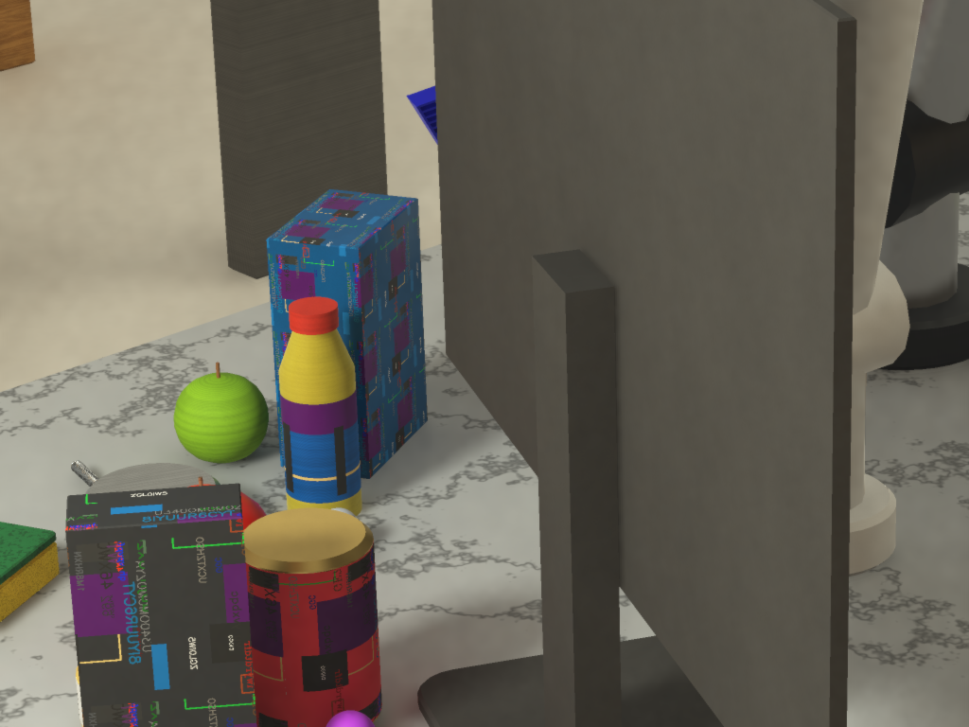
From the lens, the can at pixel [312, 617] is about 1.67 m away.
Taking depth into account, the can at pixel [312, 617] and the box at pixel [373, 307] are 0.36 m apart.
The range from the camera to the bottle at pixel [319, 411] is 1.92 m.
